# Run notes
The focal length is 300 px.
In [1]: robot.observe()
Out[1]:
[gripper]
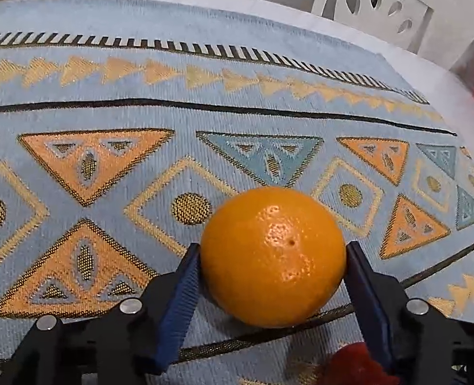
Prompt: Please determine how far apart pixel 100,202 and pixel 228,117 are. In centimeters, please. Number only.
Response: 9.2

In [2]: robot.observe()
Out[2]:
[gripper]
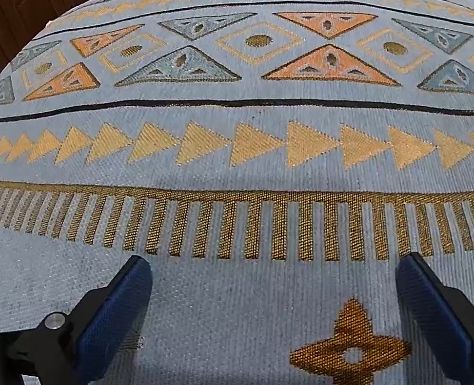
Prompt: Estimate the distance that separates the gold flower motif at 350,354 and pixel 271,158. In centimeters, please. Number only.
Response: 9.2

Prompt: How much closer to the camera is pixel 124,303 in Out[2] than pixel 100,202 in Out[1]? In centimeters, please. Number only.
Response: 3.9

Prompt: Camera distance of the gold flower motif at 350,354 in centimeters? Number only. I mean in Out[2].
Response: 9.1

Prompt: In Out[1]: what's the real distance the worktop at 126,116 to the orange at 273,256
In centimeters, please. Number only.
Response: 11.1

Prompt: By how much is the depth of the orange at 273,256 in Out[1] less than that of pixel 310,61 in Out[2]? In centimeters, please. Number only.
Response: 7.9

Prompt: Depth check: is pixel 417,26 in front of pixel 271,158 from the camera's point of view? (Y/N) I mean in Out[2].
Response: N

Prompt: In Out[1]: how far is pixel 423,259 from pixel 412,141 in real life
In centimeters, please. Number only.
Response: 12.2

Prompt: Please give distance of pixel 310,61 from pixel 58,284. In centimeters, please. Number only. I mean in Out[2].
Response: 19.0

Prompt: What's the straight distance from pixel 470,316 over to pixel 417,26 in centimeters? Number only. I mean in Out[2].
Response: 23.8

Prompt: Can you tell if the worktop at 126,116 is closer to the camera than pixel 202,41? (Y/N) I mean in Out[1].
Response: Y

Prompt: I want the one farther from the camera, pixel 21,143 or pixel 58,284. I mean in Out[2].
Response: pixel 21,143

